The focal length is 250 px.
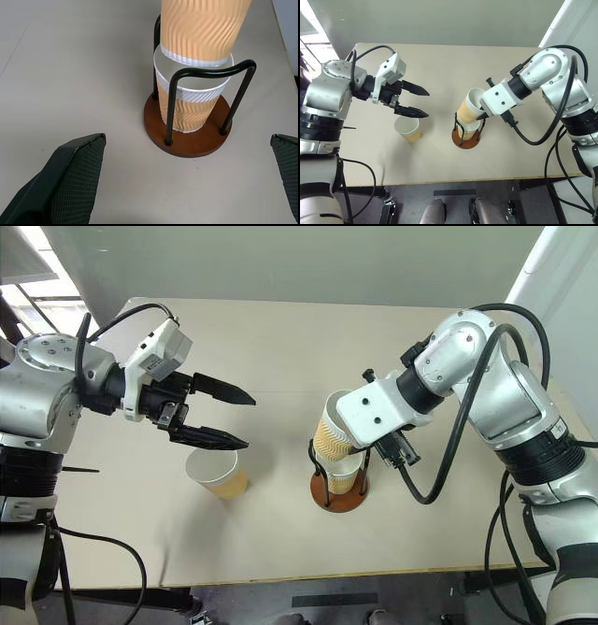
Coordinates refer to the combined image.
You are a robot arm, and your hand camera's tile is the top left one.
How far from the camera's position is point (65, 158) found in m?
0.073

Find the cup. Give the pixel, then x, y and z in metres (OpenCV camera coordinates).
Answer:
(191, 97), at (0.037, -0.013, 0.214)

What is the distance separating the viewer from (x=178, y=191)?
252 mm

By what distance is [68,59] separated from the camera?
348mm

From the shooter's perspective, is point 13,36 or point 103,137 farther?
point 13,36

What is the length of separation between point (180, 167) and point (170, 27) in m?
0.147

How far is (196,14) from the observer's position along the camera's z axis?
0.165 m

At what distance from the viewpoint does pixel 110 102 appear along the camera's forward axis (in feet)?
1.015

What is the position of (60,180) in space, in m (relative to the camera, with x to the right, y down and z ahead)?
(-0.023, 0.018, 0.065)

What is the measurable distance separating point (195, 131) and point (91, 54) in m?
0.181

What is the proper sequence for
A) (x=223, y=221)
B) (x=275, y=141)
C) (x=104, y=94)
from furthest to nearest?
(x=104, y=94)
(x=223, y=221)
(x=275, y=141)

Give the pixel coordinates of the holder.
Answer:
[187, 137]

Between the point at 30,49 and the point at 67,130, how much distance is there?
15.0 cm

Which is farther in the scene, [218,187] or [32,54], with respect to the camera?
[32,54]

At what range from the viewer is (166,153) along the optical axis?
0.274 meters

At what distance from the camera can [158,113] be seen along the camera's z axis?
0.293 metres

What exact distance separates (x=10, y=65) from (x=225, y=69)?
0.295m

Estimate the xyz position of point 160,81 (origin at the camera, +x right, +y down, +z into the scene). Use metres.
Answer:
(0.010, -0.027, 0.222)

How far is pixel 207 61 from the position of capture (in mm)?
193
